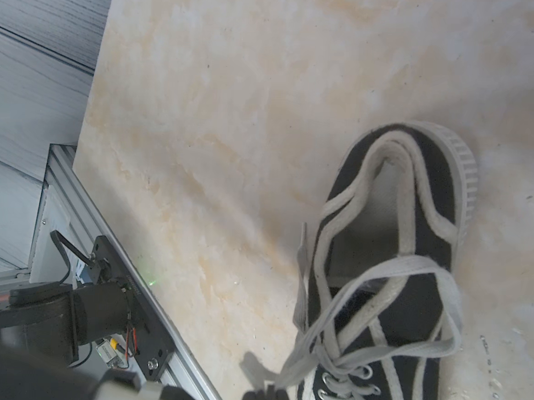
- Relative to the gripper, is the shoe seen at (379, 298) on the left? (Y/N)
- N.
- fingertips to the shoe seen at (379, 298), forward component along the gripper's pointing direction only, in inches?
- Estimated 2.0 inches.
